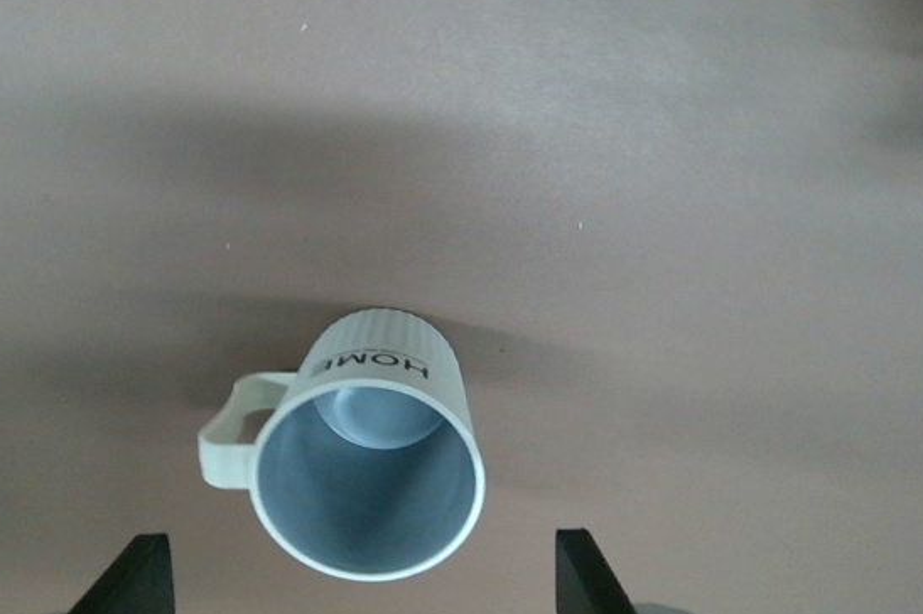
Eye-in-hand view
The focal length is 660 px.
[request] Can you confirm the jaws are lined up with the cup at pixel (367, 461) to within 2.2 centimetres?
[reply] No.
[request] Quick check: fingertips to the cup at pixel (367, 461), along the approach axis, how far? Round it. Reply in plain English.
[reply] Roughly 15 centimetres ahead of the tips.
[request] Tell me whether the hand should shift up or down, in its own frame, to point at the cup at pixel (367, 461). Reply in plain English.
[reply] It's down in the gripper's frame.
